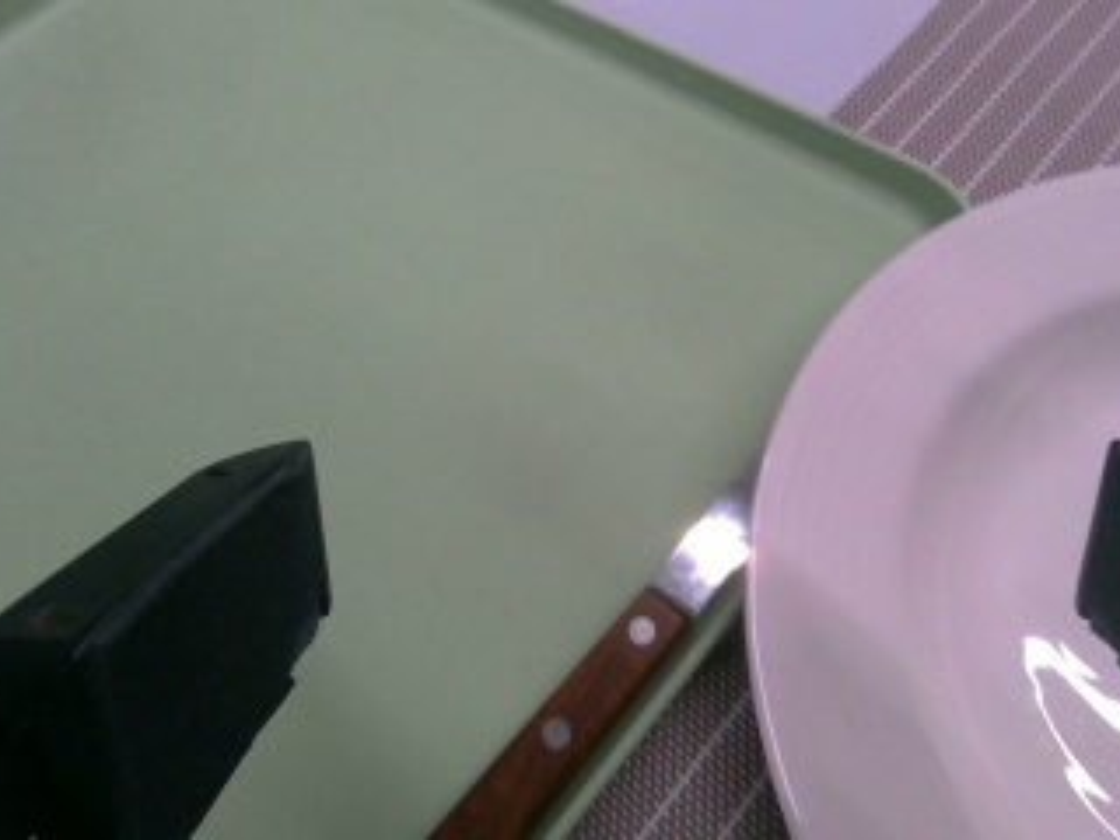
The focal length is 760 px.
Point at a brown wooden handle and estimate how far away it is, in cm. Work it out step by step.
Location: (502, 806)
Edges: (539, 708), (590, 751)
Span in pixels = sqrt((590 - 539)^2 + (751 - 708)^2) = 67 px
Physical span: about 1.4 cm
Depth = focal length * physical span / span in pixels = 760 * 1.4 / 67 = 15.9 cm
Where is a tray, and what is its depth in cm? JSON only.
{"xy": [425, 236], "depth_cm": 23.8}
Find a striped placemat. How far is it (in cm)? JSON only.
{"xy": [1030, 92], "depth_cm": 24.0}
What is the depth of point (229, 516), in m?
0.071
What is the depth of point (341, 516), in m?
0.199
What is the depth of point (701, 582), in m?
0.173
